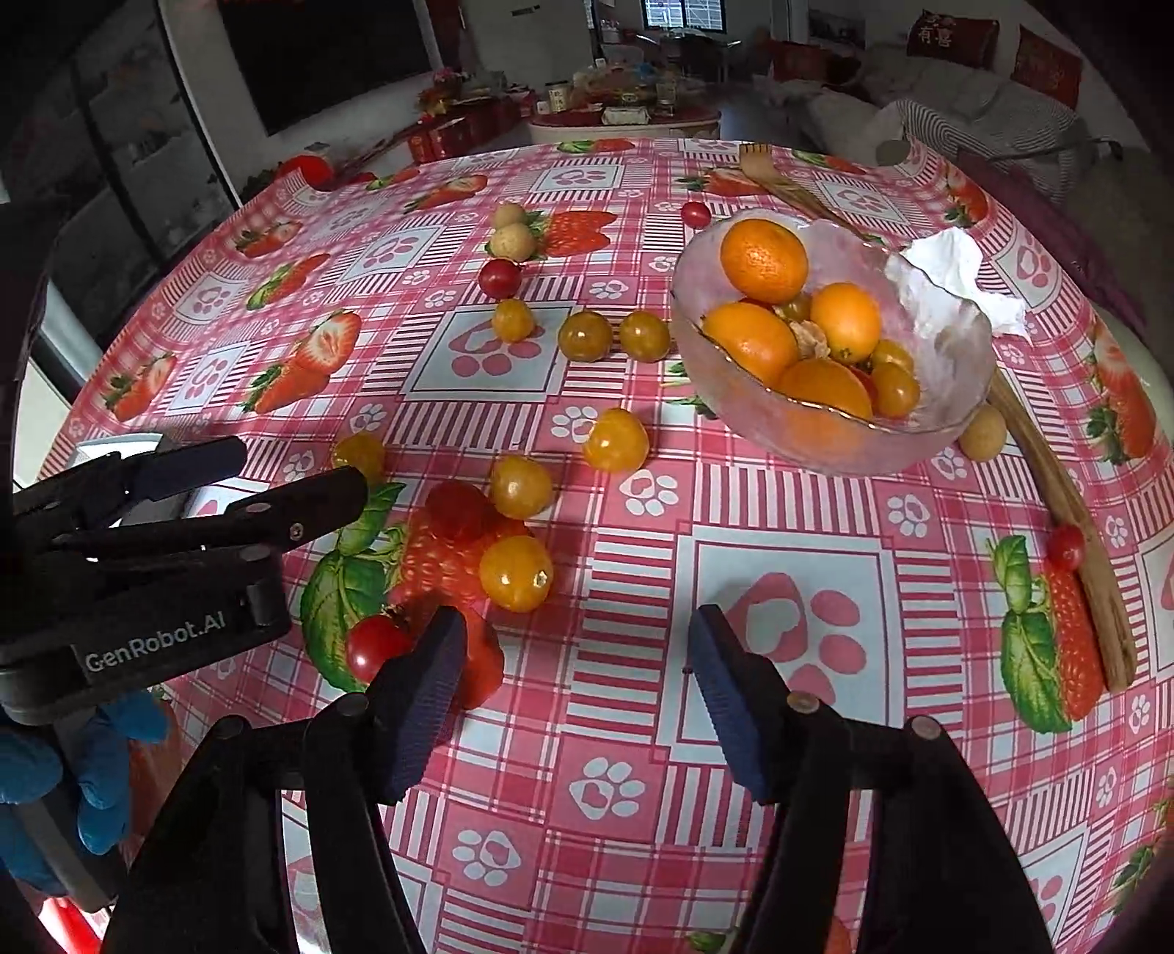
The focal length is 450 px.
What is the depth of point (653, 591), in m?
0.13
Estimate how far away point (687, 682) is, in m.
0.12
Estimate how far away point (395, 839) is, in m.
0.10
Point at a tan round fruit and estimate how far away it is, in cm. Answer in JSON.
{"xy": [515, 243], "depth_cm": 22.7}
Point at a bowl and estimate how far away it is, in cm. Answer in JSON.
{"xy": [947, 343], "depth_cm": 12.9}
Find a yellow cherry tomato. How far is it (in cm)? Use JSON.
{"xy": [515, 571], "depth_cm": 12.4}
